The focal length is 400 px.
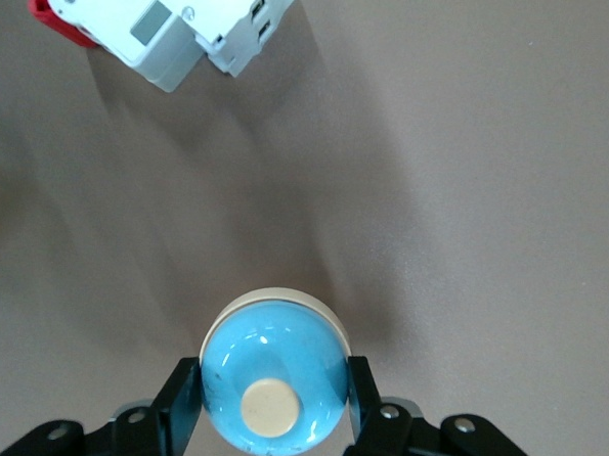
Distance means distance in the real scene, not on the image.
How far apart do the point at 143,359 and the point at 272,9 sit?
0.153m

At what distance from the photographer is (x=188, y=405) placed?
0.136 metres

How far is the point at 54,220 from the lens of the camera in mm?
168

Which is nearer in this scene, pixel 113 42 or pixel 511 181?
pixel 113 42

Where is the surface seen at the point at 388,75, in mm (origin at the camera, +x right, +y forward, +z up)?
(34, 161, 62)

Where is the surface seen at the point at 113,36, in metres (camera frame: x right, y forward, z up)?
(-0.063, 0.128, 0.063)

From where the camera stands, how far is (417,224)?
16.6 centimetres

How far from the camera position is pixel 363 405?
0.121 metres

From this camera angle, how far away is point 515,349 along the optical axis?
170mm

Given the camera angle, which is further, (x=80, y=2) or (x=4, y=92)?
(x=4, y=92)

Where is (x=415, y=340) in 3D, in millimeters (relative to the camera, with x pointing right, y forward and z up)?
(48, 171, -49)

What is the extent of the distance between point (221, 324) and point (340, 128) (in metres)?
0.092

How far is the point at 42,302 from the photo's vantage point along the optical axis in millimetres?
171

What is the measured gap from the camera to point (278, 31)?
0.160 metres

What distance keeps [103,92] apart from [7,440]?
163 millimetres

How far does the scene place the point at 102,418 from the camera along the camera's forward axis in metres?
0.175

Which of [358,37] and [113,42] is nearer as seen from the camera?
[113,42]

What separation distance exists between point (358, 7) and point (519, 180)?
96 mm

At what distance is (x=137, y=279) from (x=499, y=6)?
187 millimetres

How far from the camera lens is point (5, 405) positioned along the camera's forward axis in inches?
6.91
